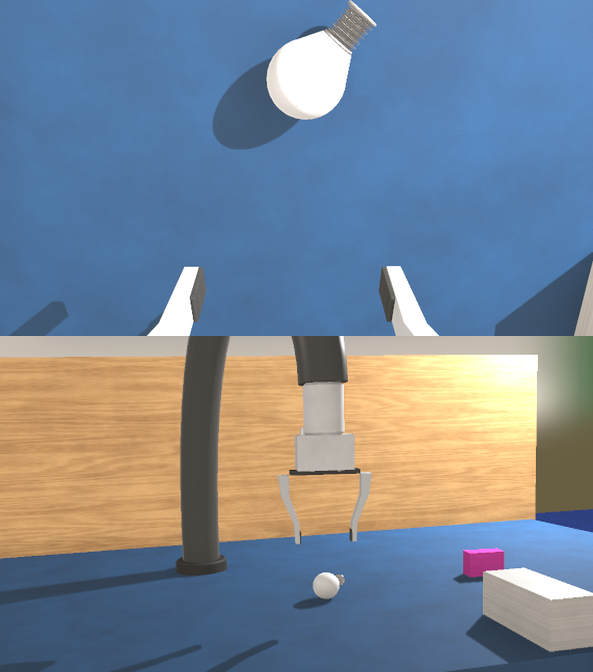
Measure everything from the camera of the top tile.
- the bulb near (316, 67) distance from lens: 17.8 centimeters
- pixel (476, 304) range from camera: 28.3 centimeters
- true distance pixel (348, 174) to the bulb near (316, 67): 8.1 centimeters
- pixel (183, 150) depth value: 23.3 centimeters
